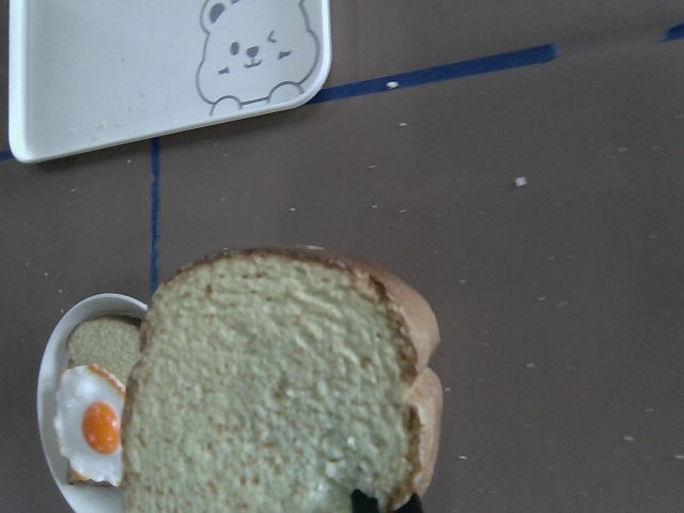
the spot at pixel <125, 282> depth: 44.7 cm
measured depth of the spot at pixel <515, 433>: 29.0 cm
deeper of the spot at pixel <313, 410> and the spot at pixel <329, 89>: The spot at pixel <329, 89>
the spot at pixel <622, 294> depth from viewpoint: 26.7 cm
the spot at pixel <14, 299> camera distance: 52.6 cm
